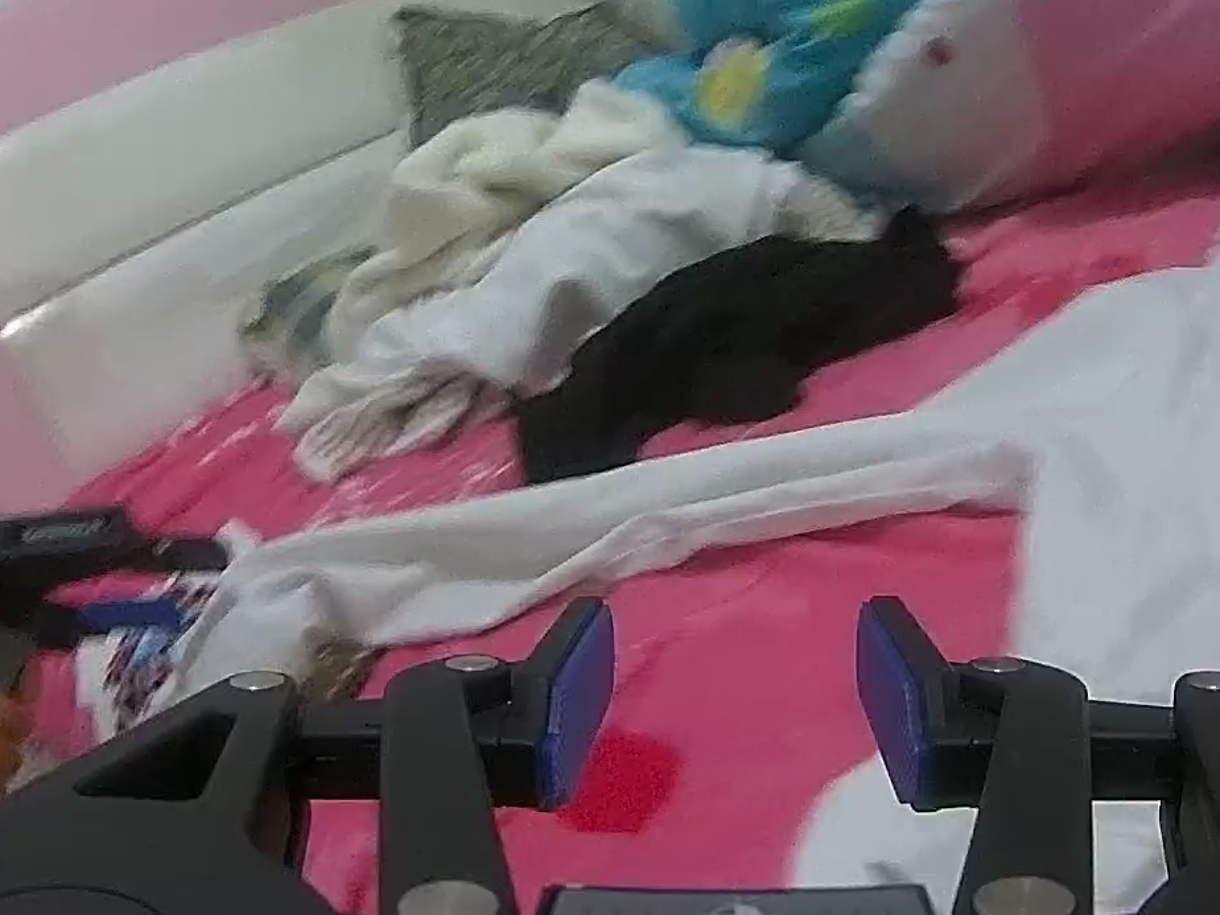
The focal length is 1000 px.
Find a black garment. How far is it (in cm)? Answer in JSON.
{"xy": [720, 341], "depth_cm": 57.0}
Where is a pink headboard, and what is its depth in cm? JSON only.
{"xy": [67, 42], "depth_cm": 87.7}
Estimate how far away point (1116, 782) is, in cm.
8.5
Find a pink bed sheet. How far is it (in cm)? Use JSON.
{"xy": [734, 716], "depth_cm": 31.3}
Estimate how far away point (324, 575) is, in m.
0.424
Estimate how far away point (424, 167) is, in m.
0.723
